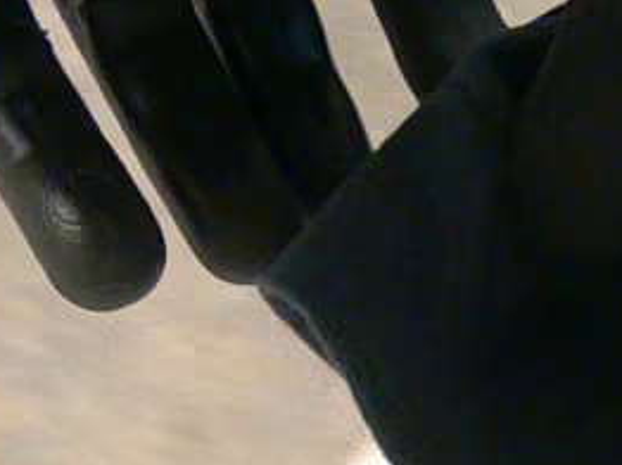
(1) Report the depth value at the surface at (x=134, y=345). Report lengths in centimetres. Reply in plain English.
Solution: It's roughly 55.2 centimetres from the lens.
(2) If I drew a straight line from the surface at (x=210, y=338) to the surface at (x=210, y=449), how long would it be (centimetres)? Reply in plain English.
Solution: They're about 6.8 centimetres apart.
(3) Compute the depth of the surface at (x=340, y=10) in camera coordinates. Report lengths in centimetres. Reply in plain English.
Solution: Somewhere near 57.3 centimetres.
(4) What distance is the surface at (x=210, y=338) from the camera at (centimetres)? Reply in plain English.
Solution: 56.1 centimetres.
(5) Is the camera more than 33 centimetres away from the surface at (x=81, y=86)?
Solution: Yep.
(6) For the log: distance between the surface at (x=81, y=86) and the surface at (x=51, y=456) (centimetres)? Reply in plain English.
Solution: Somewhere around 21.6 centimetres.
